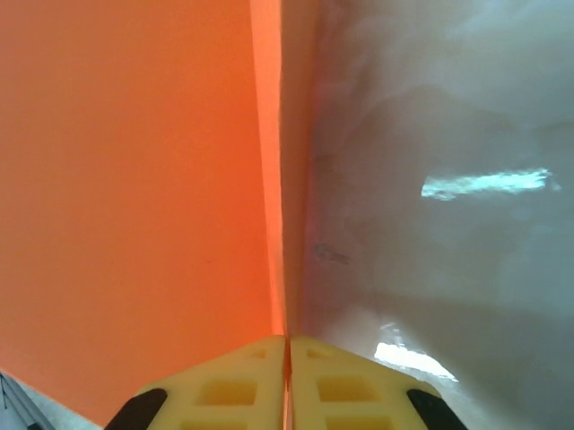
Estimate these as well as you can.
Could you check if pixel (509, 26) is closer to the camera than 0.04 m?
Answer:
no
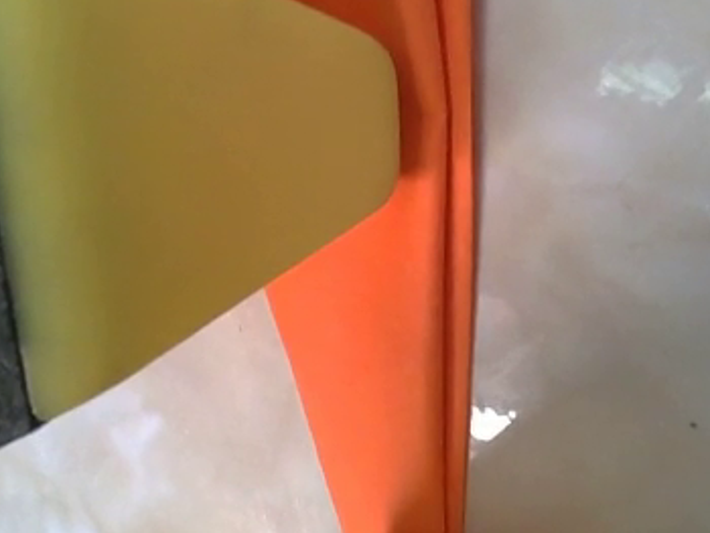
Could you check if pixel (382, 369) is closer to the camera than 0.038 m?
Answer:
no
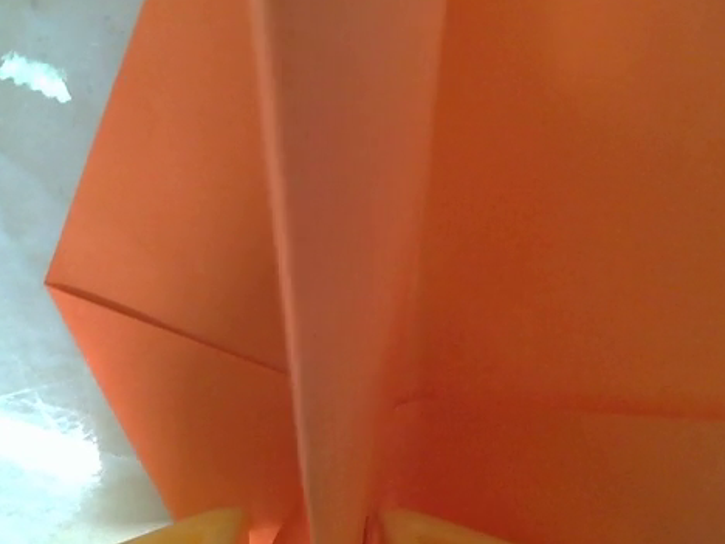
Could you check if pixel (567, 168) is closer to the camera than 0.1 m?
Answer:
yes
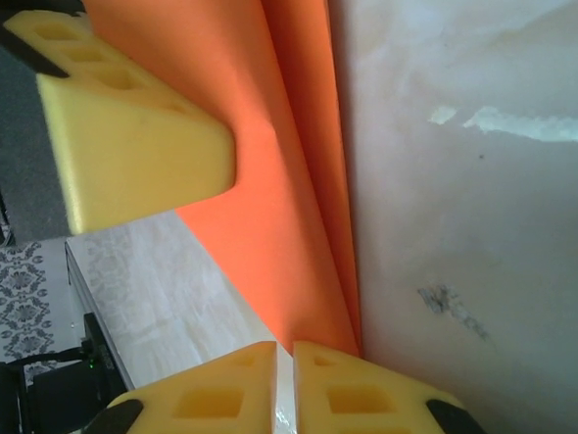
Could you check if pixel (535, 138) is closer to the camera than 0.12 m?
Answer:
yes
